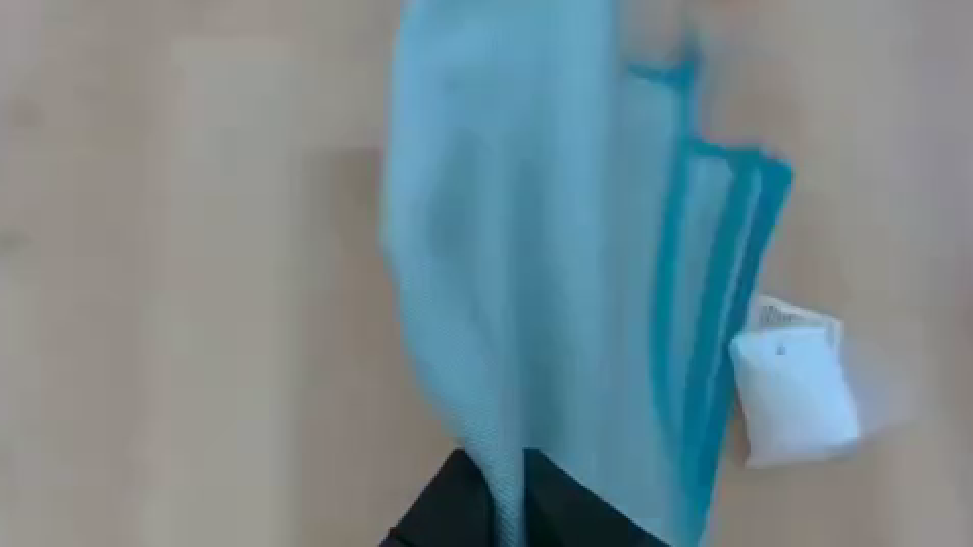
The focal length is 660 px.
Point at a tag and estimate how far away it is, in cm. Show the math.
Location: (794, 380)
Opposite edges: (785, 302), (809, 460)
Apparent span = √((809 − 785)² + (460 − 302)²) = 160 px
Real span ≈ 5.8 cm
Distance from the camera = focal length × real span / apparent span = 660 × 5.8 / 160 = 23.9 cm
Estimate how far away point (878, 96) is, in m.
0.26
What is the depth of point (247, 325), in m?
0.24
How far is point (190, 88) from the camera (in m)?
0.26
